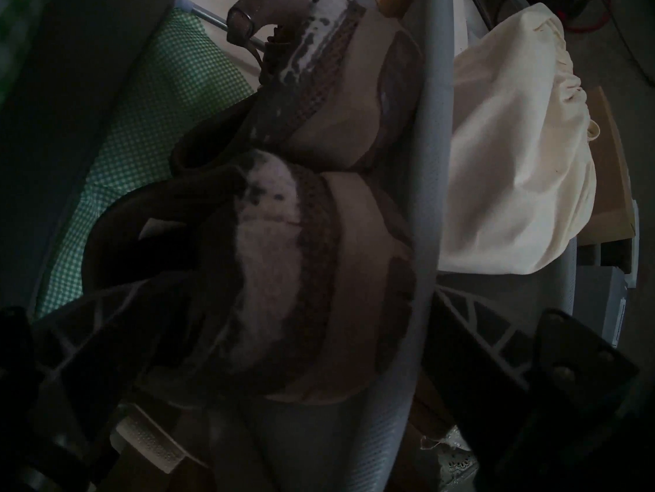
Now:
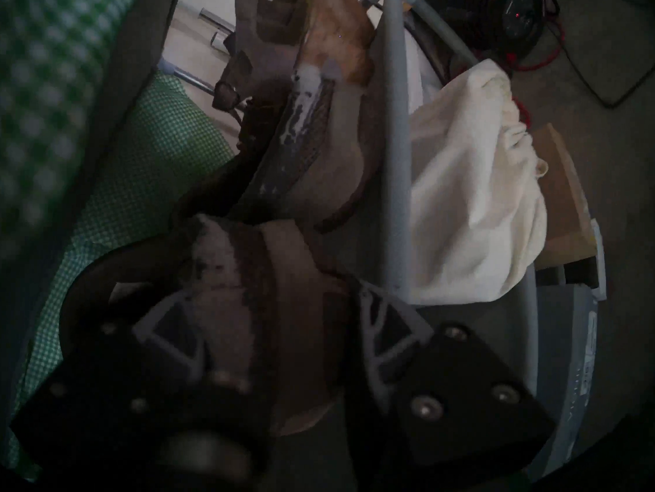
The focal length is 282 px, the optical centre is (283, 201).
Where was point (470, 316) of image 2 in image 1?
[500, 288]
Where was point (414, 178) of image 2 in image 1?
[455, 127]
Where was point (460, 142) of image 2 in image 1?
[509, 90]
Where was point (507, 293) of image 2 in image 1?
[545, 267]
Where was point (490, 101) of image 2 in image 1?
[544, 46]
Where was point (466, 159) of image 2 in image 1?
[515, 109]
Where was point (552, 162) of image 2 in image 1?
[603, 128]
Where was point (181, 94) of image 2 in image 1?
[200, 33]
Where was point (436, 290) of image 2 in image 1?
[468, 257]
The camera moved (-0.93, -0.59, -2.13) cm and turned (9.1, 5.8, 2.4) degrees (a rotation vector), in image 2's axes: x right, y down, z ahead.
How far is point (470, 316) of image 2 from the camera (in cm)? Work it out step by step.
In image 1: (500, 288)
Lens distortion: too large to triangulate
Depth ≈ 22.5 cm
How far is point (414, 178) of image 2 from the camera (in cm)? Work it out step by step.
In image 1: (455, 127)
Lens distortion: too large to triangulate
Depth ≈ 22.8 cm
